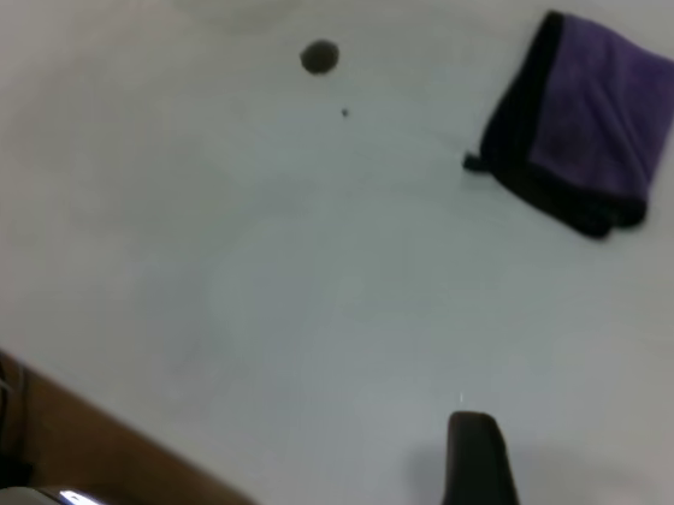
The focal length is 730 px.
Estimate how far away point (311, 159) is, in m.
0.493
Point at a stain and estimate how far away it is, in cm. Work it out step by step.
Location: (320, 58)
Endpoints: (308, 70), (334, 44)
Span in the image = √((334 - 308)² + (70 - 44)²) = 37 px
Physical span ≈ 2.7 cm
Depth = focal length · physical span / span in the image = 730 · 2.7 / 37 = 53.3 cm
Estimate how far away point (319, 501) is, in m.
0.437
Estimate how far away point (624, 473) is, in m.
0.430
